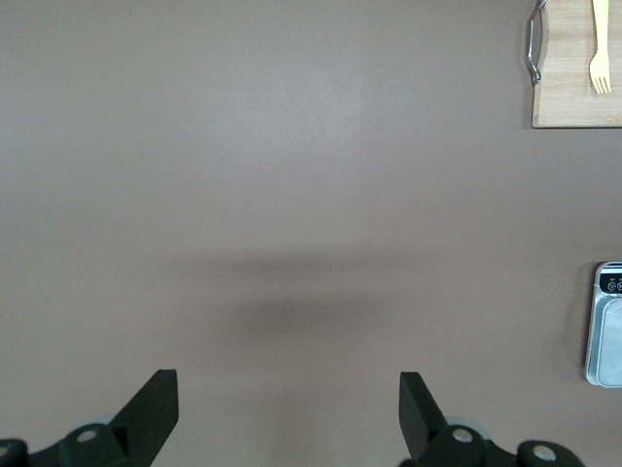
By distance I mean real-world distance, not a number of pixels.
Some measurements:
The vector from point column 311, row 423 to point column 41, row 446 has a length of forty-five centimetres.
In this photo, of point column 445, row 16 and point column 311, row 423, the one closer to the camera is point column 445, row 16.
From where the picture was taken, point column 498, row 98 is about fifty-four centimetres away.
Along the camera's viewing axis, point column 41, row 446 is sixty-two centimetres out.
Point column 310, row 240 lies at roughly fifty-seven centimetres from the camera.
